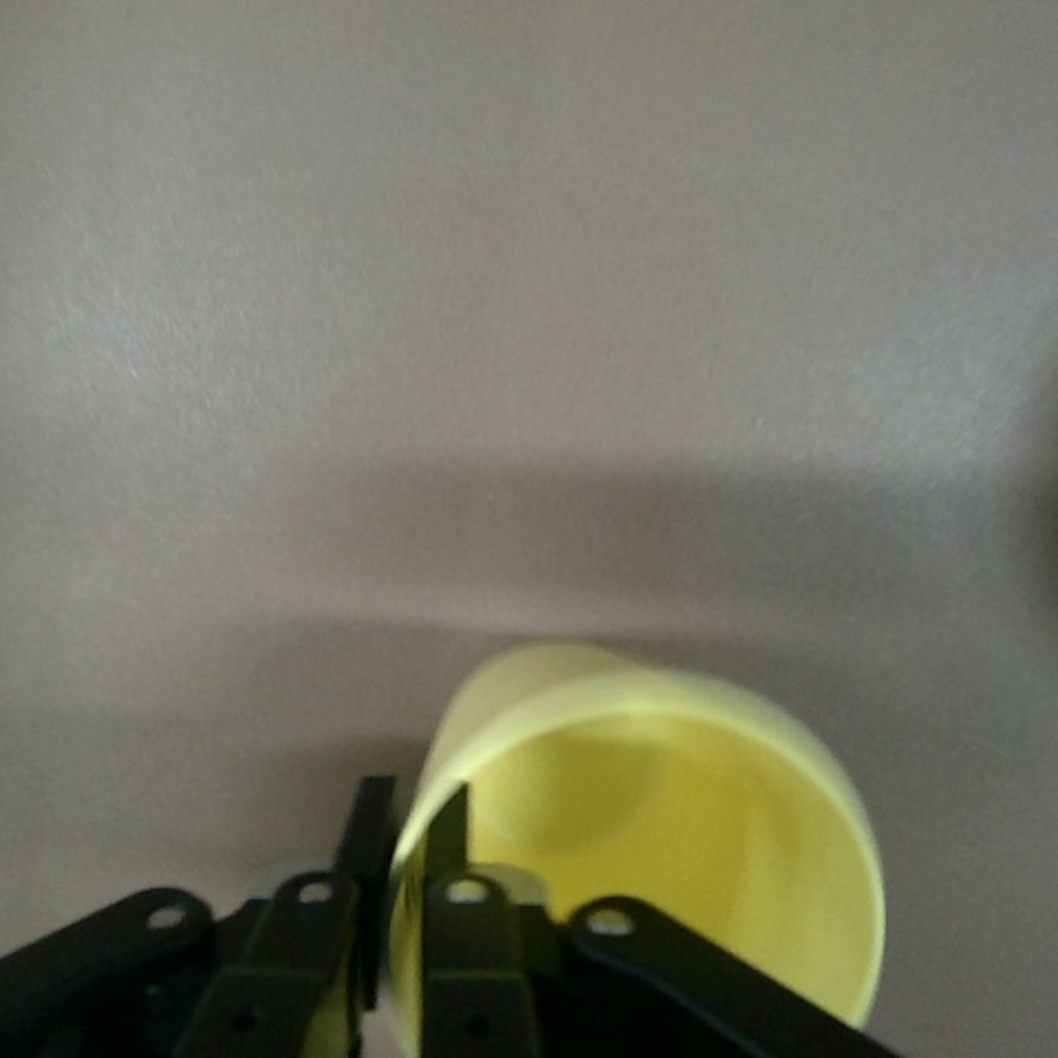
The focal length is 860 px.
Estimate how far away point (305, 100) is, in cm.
18.9
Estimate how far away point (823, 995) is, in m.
0.15
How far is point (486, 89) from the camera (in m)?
0.19
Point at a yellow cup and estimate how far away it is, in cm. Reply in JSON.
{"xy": [666, 787], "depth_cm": 20.2}
